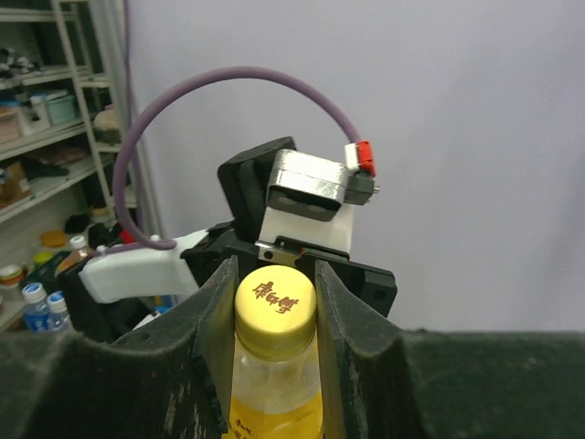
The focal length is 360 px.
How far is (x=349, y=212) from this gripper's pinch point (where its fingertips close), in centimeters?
8.8

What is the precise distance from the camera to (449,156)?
1.829ft

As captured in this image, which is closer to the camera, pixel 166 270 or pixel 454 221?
pixel 166 270

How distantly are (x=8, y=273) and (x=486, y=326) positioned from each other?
96.93 inches

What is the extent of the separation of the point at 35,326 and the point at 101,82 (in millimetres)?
1903

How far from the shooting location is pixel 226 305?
0.372 ft

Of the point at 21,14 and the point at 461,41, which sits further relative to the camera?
the point at 21,14

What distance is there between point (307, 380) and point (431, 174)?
0.510 metres

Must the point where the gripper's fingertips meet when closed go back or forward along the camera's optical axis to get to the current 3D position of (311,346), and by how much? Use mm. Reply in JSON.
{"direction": "back", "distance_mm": 24}

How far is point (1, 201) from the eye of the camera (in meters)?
1.916

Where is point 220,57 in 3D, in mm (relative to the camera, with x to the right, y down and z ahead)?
(-117, -259, 560)

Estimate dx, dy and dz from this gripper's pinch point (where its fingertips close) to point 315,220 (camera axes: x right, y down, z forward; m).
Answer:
(0.019, -0.020, 0.075)

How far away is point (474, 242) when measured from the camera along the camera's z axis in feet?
2.010

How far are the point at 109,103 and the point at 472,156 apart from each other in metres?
2.515

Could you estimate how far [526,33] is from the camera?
1.532 feet

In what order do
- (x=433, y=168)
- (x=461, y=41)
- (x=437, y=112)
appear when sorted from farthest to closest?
(x=433, y=168)
(x=437, y=112)
(x=461, y=41)

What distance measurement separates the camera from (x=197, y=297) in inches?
4.06

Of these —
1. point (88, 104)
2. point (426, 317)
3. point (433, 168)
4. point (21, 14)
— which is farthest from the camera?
point (88, 104)

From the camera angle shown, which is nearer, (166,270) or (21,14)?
(166,270)

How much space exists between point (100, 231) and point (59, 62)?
108.9cm

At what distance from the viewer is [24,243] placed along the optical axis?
7.528ft

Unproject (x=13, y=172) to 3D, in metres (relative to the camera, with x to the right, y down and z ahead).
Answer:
(-1.557, -0.274, 1.953)

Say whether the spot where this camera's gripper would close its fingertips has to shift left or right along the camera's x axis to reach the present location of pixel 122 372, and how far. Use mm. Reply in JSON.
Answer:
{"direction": "left", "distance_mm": 18}

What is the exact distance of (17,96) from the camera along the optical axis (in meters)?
1.941

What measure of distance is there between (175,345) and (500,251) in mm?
659

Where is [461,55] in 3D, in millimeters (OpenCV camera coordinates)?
(231, -232, 493)

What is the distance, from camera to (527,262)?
0.609 m
